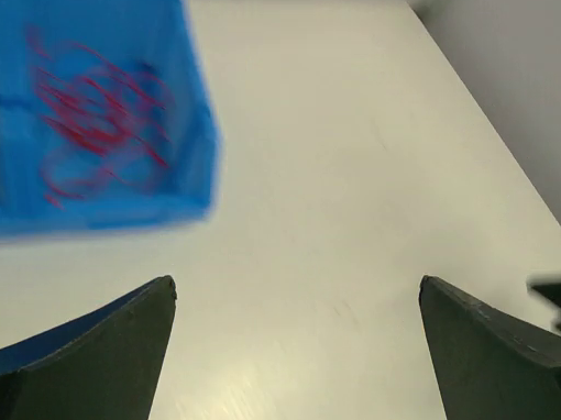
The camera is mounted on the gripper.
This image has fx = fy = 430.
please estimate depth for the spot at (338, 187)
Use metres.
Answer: 0.558 m
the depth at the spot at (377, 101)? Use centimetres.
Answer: 68.1 cm
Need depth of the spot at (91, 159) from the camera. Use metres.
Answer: 0.441 m
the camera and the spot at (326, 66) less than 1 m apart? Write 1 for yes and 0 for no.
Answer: 1
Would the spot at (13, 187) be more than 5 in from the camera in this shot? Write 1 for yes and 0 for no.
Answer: 1
